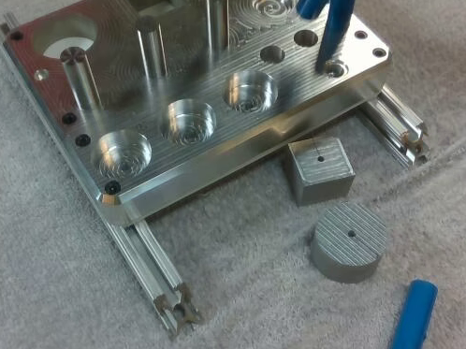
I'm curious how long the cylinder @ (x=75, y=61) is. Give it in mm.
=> I'd say 44 millimetres.
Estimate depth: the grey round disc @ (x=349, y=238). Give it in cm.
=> Approximately 38.5 centimetres.
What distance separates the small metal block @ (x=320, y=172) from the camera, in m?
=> Estimated at 0.410 metres.
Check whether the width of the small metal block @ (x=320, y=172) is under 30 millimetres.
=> No
